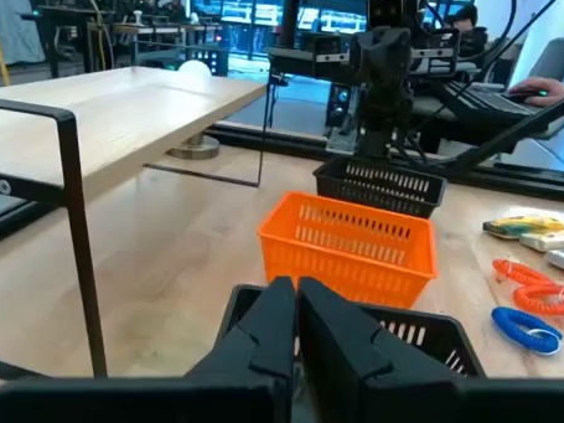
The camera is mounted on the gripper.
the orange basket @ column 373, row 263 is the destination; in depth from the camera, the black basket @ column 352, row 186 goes closer
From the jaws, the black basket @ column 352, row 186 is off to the right as seen in the photo.
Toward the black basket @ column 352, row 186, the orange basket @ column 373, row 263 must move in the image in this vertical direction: up.
